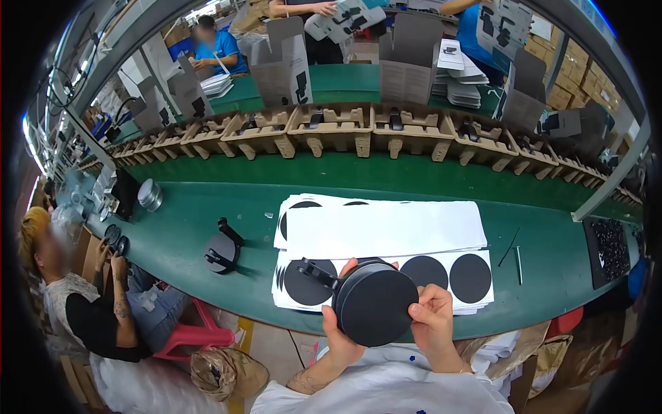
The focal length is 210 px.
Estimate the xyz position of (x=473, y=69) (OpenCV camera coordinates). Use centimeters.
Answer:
(54.1, -54.9, 58.3)

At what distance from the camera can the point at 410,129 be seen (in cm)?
48.3

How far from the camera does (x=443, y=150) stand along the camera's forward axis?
0.51m

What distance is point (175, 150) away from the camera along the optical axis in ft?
2.23

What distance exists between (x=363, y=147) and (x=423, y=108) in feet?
0.76

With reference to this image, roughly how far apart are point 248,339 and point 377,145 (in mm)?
1201

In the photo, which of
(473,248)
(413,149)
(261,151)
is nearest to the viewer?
(473,248)

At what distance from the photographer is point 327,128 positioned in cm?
50.4

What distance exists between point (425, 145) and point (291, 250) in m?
0.45

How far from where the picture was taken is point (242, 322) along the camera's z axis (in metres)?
1.03

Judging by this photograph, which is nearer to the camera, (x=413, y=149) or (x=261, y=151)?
(x=413, y=149)

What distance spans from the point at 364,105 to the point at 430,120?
0.19 m

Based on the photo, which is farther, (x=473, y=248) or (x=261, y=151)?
(x=261, y=151)

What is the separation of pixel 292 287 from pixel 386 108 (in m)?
0.52

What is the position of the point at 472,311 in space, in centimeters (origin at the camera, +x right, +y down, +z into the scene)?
(25.9, 20.1, 31.0)

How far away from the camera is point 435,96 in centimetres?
76.2

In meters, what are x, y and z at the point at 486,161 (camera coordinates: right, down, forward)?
(0.459, -0.141, 0.526)

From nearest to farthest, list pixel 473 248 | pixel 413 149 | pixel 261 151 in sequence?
pixel 473 248, pixel 413 149, pixel 261 151

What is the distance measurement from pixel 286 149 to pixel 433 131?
1.303ft

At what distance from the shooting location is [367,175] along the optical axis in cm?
58.1

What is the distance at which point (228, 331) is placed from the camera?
0.98 m

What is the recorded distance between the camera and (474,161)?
545 mm
